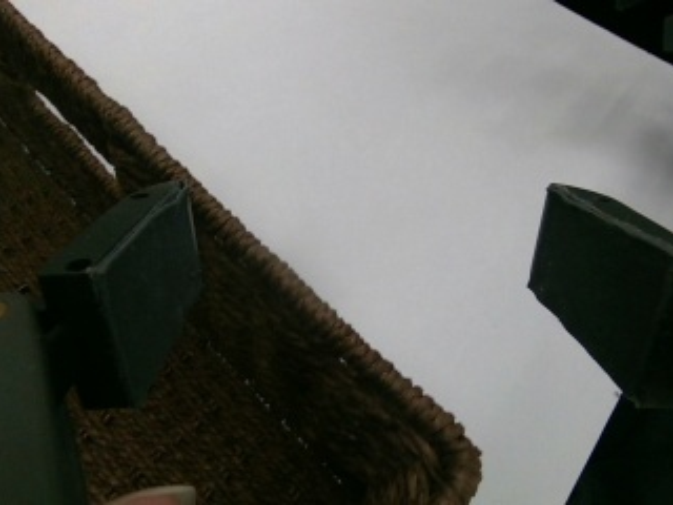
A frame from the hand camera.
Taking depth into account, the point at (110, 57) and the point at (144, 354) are 331 millimetres apart.
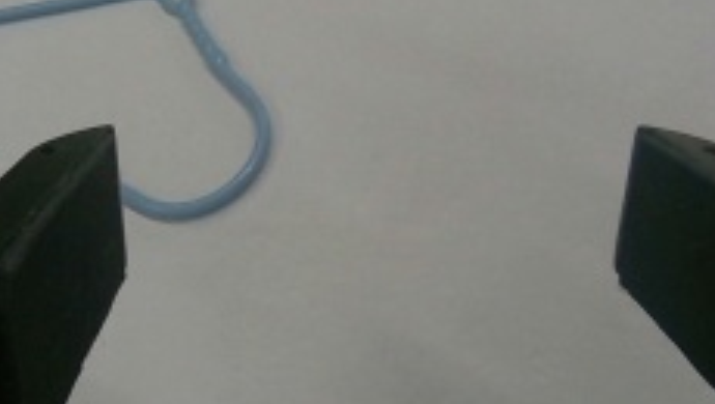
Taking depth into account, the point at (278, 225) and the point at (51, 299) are 116 millimetres apart.
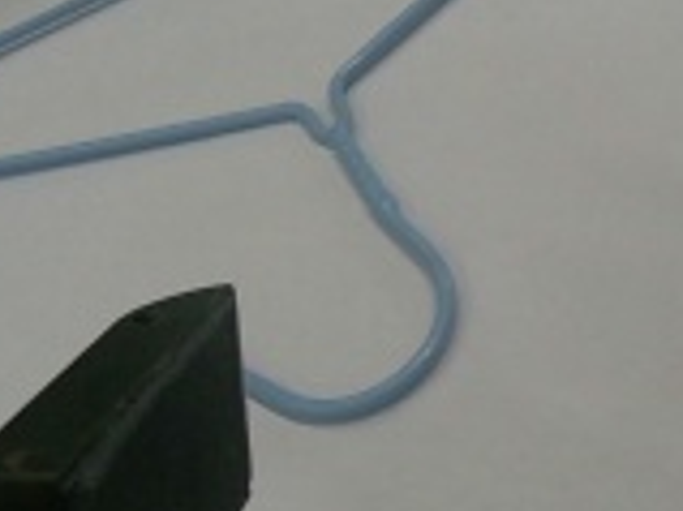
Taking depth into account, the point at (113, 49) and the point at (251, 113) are 72 millimetres apart.
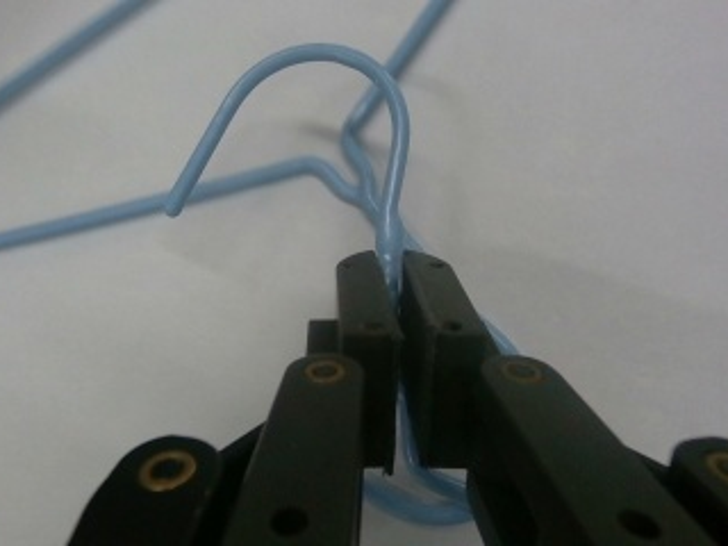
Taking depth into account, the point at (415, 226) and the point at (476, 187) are 20 millimetres apart.
